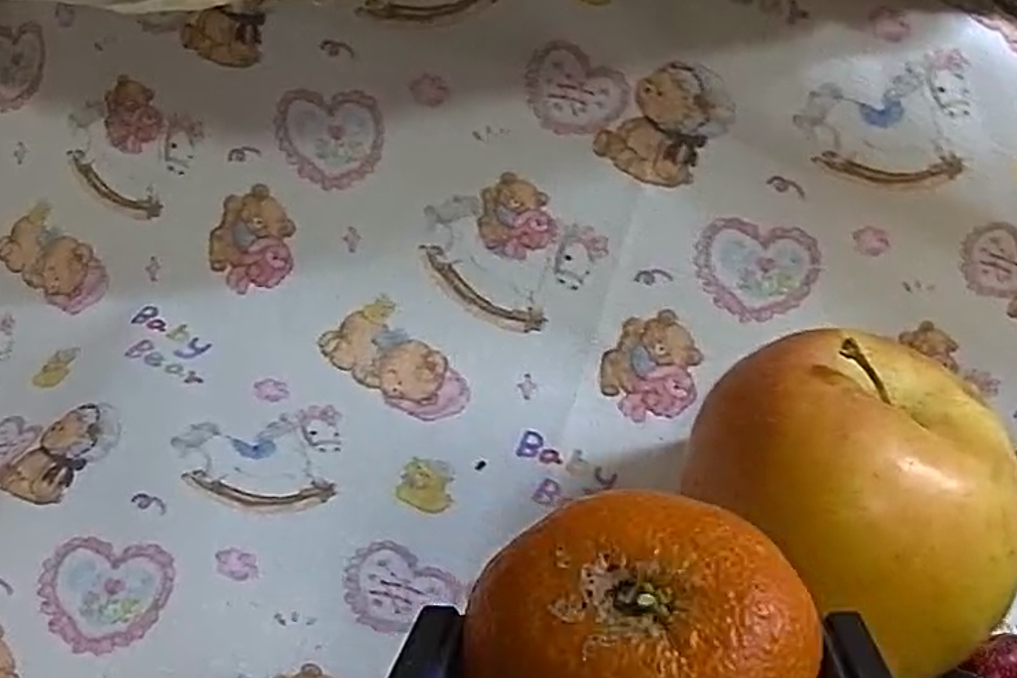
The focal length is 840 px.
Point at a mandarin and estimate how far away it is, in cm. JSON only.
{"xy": [641, 662], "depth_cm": 9.7}
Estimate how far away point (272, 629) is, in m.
0.18
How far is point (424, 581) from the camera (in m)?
0.20
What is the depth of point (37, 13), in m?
0.21
